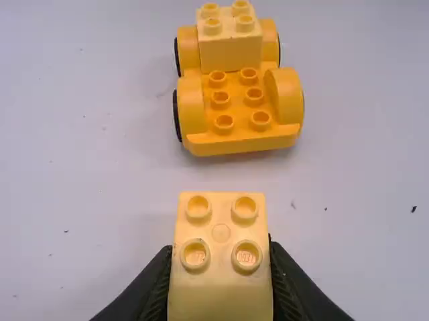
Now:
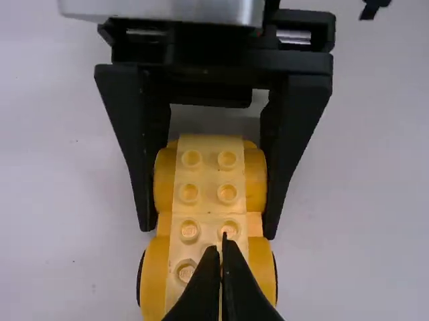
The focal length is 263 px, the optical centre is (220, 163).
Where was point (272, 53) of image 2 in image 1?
out of view
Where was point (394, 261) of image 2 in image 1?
[369, 86]
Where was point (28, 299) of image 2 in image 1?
[48, 142]
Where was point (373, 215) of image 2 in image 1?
[345, 62]
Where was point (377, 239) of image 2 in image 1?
[352, 75]
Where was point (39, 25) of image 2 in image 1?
out of view
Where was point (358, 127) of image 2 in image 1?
[323, 16]
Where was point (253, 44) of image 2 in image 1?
out of view
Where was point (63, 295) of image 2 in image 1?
[79, 136]
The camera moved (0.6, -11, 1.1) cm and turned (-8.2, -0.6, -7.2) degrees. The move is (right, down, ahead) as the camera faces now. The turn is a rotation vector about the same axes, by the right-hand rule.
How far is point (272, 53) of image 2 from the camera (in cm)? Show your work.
Same point in image 1: out of view, so can't triangulate
Estimated depth ≈ 10.2 cm
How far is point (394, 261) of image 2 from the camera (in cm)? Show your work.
Same point in image 1: (369, 86)
Lens distortion: small
Corrected for the turn = (369, 86) rotated by (8.2, 0.6, 7.2) degrees = (392, 64)
Parallax in y = 64 − 261 = -197 px
Pixels from centre = 64 − 163 = -99 px
Depth = (focal length × move down − pixels from centre × move ahead) ÷ parallax = (263 × (-11) − (-99) × 1.1) ÷ (-197) = (-2893 − (-108.9)) ÷ (-197) = -2784.1 ÷ (-197) = 14.1 cm
